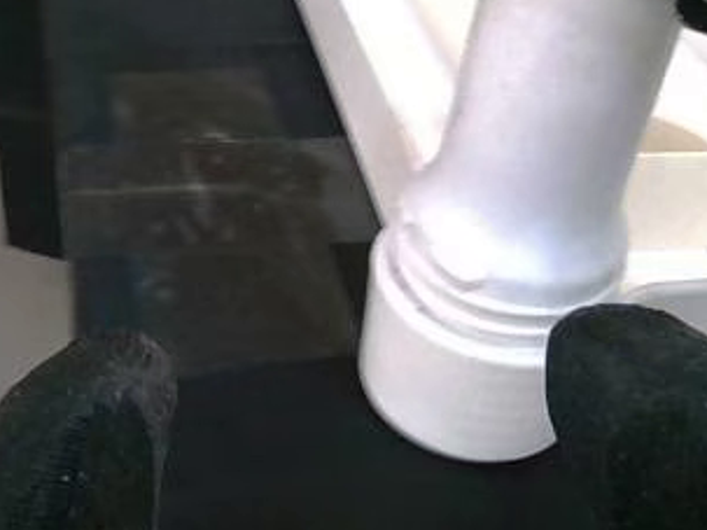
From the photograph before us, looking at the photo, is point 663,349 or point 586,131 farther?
point 586,131

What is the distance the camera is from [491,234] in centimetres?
18.9

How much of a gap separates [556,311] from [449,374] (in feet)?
0.087

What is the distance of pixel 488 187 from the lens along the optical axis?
186 millimetres

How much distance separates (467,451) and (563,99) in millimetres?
87

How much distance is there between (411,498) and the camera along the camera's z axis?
0.207m

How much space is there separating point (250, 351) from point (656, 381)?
0.159m

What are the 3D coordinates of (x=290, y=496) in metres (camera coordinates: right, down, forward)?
(-0.014, 0.050, 0.206)

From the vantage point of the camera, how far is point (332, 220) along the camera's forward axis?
0.276 metres

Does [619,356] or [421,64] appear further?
[421,64]

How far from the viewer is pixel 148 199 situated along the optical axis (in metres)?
0.273

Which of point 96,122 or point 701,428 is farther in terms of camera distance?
point 96,122

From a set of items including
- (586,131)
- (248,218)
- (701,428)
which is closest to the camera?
(701,428)

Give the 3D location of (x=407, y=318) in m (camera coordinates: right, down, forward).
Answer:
(0.011, 0.011, 0.204)

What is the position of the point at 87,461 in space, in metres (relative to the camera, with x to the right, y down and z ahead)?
(-0.021, 0.016, 0.074)

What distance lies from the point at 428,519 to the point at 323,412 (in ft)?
0.116

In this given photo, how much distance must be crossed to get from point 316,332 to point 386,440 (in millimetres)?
37

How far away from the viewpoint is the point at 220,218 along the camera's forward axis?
271 mm

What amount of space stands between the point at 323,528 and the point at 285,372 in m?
0.043

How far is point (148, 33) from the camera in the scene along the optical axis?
34.9 centimetres

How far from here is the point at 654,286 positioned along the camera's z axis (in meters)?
0.199

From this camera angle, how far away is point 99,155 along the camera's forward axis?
0.287 metres

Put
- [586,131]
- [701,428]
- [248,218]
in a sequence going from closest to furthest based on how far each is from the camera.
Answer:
[701,428] → [586,131] → [248,218]
